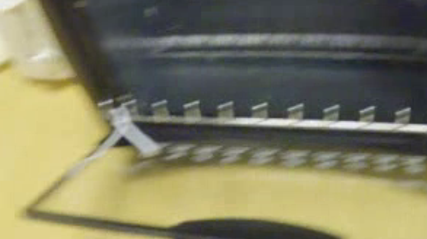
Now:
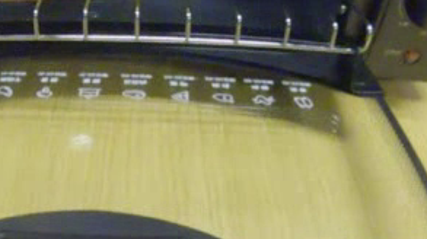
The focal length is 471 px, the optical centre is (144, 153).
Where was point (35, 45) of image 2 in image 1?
[227, 128]
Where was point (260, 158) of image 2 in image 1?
[384, 221]
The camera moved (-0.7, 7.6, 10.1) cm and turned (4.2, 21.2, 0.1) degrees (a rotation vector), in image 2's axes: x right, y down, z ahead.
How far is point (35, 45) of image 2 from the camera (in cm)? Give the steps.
In image 1: (227, 128)
Lens distortion: too large to triangulate
Estimated depth ~ 25.5 cm
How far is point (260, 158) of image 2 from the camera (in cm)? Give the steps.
In image 1: (384, 221)
Lens distortion: too large to triangulate
Estimated depth ~ 23.1 cm
